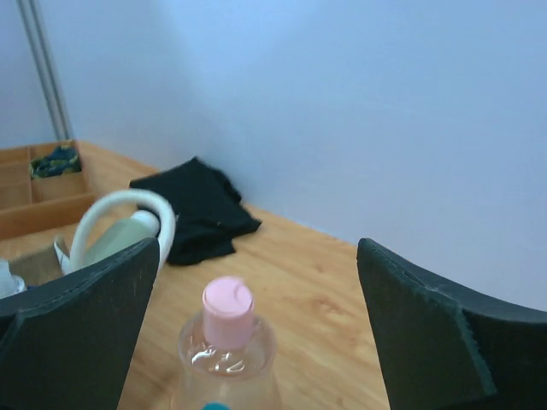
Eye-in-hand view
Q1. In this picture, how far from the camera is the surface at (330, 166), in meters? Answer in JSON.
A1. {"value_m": 0.526}

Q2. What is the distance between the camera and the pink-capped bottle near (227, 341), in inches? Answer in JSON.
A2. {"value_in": 7.6}

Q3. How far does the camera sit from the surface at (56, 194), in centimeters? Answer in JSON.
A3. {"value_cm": 59.9}

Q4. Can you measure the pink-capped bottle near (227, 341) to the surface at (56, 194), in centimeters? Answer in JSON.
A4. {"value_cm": 55.3}

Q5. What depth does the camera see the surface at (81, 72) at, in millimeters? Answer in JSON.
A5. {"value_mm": 728}

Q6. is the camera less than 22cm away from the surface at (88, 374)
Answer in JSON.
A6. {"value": true}

